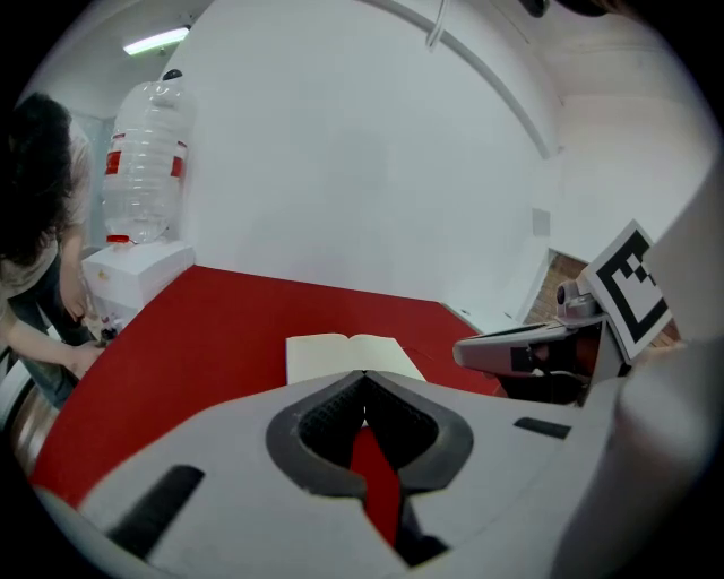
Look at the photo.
### between pixel (388, 204) and pixel (420, 355) which is further from camera
(a) pixel (420, 355)
(b) pixel (388, 204)
(b)

### Who's closer to the camera, pixel (246, 224) or pixel (397, 225)?
(a) pixel (397, 225)
(b) pixel (246, 224)
(b)

### Say whether pixel (354, 154) sits closer to the lens than pixel (447, 335) does.
(a) No
(b) Yes
(b)

### What's the distance between pixel (354, 154) and pixel (388, 204)?
(a) 188.0 centimeters
(b) 45.3 centimeters
(c) 22.3 centimeters
(d) 92.3 centimeters
(c)

### distance camera pixel (380, 214)
(a) 16.2 centimeters
(b) 62.7 centimeters
(c) 31.9 centimeters
(b)

### How far apart, point to point, are pixel (380, 214) and pixel (397, 225)?
(a) 9.0 centimeters
(b) 14.5 centimeters
(c) 23.3 centimeters
(a)

